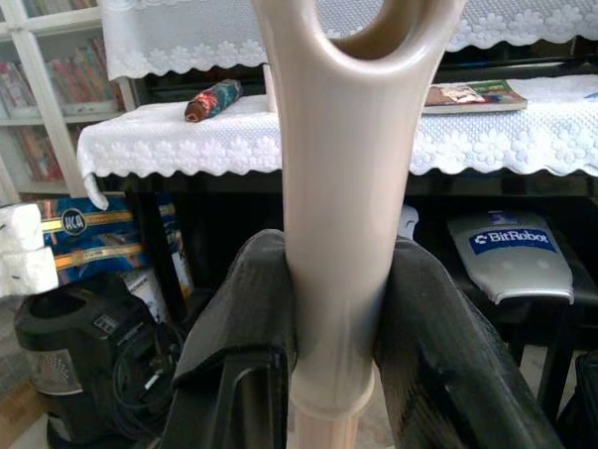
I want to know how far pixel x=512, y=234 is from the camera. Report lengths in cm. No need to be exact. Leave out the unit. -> 73
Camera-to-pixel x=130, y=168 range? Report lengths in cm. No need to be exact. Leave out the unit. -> 85
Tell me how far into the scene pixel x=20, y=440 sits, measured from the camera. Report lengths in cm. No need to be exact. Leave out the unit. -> 100
